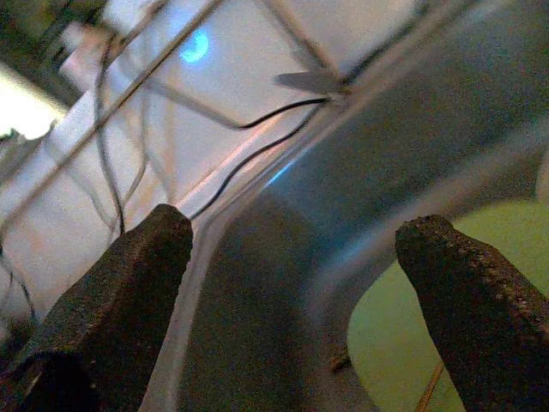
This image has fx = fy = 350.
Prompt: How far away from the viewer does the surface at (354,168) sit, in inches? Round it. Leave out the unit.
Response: 18

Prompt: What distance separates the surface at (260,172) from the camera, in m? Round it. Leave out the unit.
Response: 0.48

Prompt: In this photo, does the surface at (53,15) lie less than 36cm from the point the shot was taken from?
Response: Nope

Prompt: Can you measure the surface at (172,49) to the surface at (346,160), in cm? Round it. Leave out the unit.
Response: 27

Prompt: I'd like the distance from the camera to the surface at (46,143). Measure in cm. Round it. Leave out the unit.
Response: 49

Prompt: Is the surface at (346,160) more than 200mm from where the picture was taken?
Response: Yep

